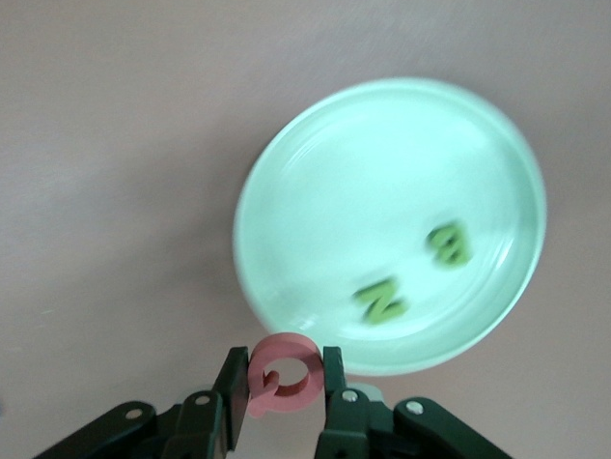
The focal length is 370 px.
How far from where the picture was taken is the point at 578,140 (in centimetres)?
24.4

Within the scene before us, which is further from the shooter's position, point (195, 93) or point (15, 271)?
point (15, 271)

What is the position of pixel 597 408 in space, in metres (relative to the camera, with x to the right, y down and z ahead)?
(0.247, 0.151, 0.310)

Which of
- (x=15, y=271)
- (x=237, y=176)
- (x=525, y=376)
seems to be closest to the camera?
(x=237, y=176)

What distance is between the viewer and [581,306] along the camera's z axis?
0.925 ft

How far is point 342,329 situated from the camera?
283 mm

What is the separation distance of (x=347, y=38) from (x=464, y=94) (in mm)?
83

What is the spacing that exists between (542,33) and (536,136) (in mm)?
62

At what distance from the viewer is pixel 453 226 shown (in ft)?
0.84

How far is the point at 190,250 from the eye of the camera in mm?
270

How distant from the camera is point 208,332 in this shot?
11.46 inches

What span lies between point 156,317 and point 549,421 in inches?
13.38

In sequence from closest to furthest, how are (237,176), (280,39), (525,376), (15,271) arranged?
(280,39), (237,176), (15,271), (525,376)

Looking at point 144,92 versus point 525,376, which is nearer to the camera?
point 144,92

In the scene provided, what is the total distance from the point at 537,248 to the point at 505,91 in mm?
103

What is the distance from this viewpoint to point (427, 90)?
0.711 feet

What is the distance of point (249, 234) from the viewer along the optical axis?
9.68 inches

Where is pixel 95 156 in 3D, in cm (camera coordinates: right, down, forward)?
(-14.1, -4.9, 25.0)

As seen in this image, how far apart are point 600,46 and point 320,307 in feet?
0.81

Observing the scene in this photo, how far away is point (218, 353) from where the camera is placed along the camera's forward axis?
0.30m

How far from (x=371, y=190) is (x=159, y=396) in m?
0.24

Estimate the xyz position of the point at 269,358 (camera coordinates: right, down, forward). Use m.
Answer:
(-0.014, 0.052, 0.149)

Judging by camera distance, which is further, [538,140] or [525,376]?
[525,376]
